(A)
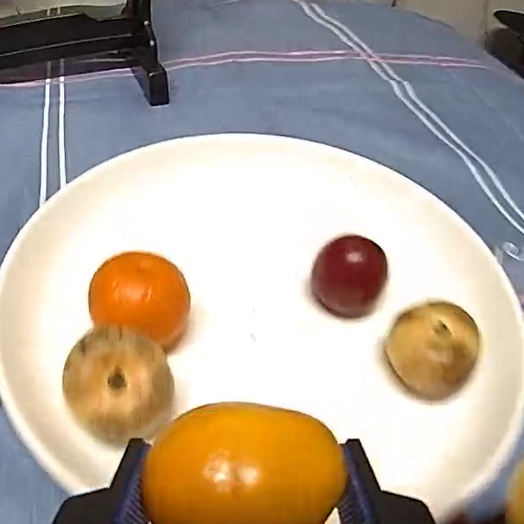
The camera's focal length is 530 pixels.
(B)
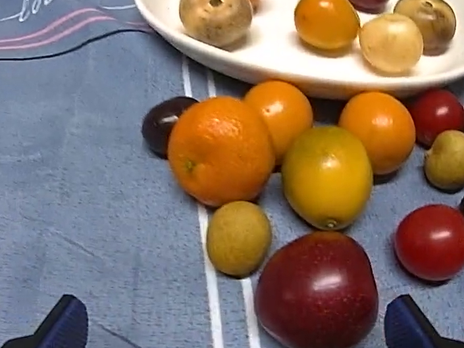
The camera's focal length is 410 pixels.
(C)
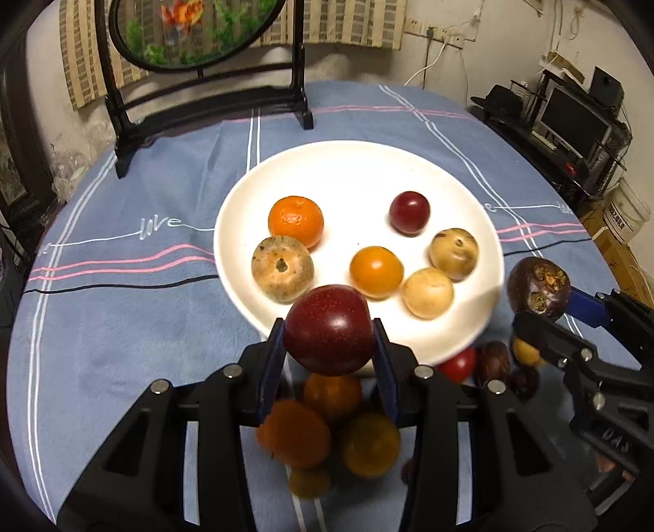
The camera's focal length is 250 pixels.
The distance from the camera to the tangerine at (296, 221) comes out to 187 mm.
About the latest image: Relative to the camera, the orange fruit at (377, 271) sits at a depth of 167 mm.
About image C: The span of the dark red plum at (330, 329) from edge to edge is 37 mm.
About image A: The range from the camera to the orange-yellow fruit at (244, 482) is 93 mm.
